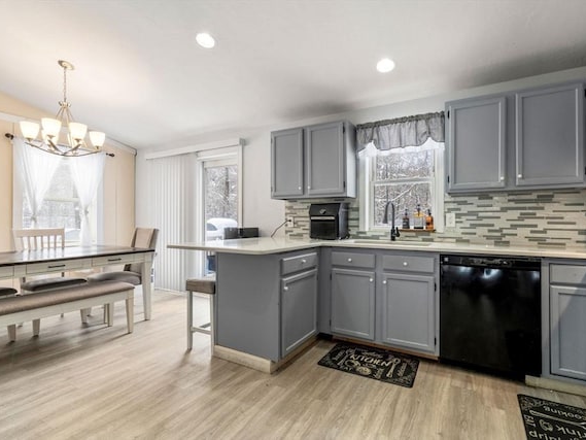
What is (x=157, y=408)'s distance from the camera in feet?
5.92

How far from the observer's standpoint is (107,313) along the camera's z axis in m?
3.23

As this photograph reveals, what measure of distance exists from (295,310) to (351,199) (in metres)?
1.44

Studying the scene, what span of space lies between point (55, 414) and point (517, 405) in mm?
2723

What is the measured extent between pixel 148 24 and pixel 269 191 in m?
2.03

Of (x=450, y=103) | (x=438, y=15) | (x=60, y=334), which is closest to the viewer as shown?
(x=438, y=15)

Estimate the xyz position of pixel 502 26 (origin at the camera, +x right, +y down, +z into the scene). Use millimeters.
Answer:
(1435, -1326, 2007)

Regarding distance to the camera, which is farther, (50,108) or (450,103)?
(50,108)

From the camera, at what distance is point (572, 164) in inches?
83.0

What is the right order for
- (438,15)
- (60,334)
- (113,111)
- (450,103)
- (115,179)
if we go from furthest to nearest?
(115,179) > (113,111) > (60,334) > (450,103) > (438,15)

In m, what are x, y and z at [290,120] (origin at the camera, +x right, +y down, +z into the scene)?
(-0.02, -1.21, 3.65)

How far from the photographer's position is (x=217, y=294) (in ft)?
8.07

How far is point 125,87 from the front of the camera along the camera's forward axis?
3487 millimetres

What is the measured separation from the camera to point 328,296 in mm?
2742

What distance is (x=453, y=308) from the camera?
7.24 feet

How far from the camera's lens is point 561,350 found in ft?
6.25

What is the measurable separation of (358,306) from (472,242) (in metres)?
1.17

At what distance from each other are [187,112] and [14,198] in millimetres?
2496

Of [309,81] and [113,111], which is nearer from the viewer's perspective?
[309,81]

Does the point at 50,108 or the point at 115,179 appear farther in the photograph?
the point at 115,179

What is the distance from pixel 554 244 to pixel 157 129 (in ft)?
16.0

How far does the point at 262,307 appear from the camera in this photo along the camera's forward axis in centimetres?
223

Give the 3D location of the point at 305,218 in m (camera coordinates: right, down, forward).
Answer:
(0.15, -0.01, 3.56)
